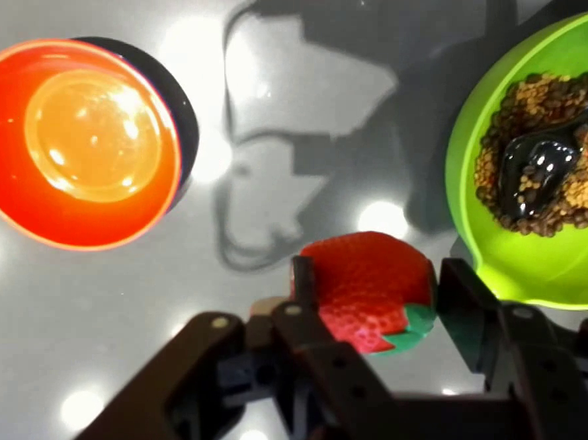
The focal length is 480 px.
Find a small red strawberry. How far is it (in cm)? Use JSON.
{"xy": [374, 273], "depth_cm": 15.5}
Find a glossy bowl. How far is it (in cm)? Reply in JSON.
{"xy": [73, 223], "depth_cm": 35.9}
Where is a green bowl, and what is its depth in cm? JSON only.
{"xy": [582, 269], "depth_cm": 36.3}
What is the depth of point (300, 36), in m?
0.341
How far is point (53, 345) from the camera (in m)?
0.426
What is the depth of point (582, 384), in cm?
9.1
